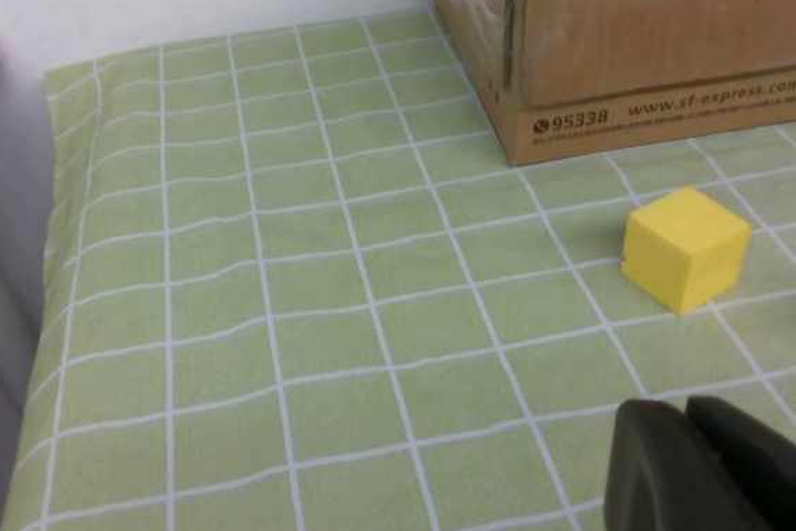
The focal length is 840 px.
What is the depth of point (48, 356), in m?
0.40
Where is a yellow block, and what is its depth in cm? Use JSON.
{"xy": [685, 248], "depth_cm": 35.8}
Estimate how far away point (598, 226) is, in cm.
42.6
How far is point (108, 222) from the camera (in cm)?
46.4
